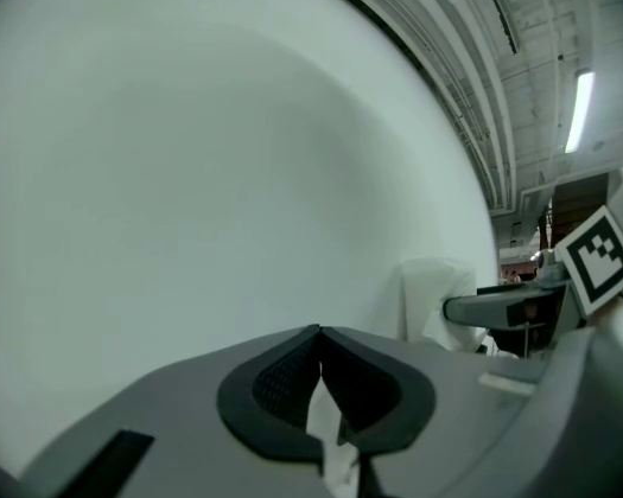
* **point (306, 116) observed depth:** 16.9 centimeters
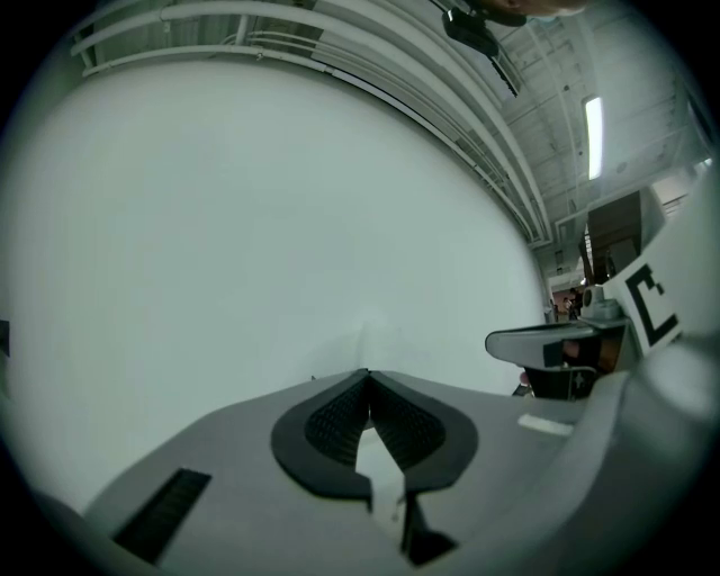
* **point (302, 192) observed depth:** 38.8 centimeters
